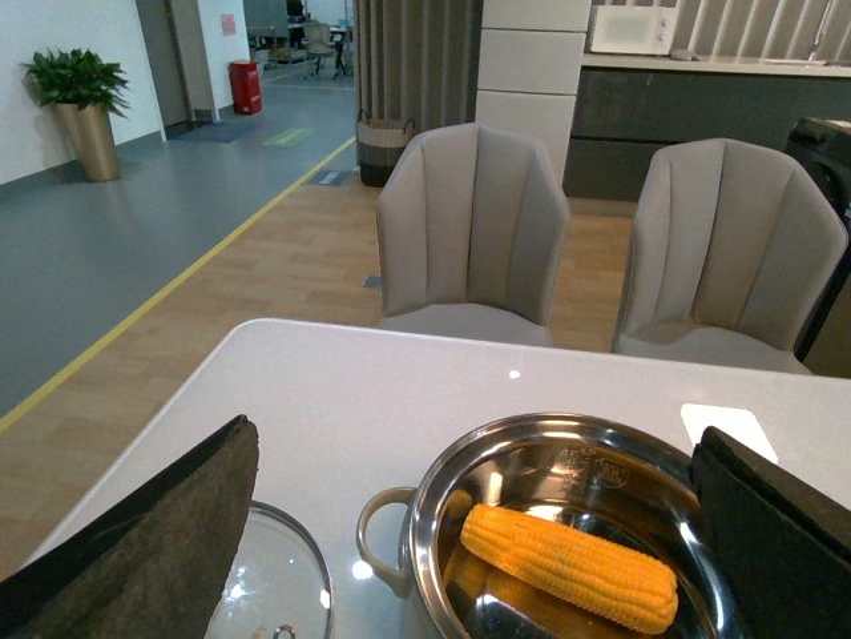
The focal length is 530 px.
In the wrist-mounted camera's picture, how far above or below the tool's aim does the lid at column 273, row 586 appear in centimetres? A rough figure will do.
=> down 35 centimeters
Along the gripper's axis, how far is the lid at column 273, row 586 ahead of the jaws in centimetres? A rough figure will do.
=> 21 centimeters
Which side of the fingers is the lid at column 273, row 586 on, and how far over in centimetres? A rough figure will do.
=> left 14 centimeters
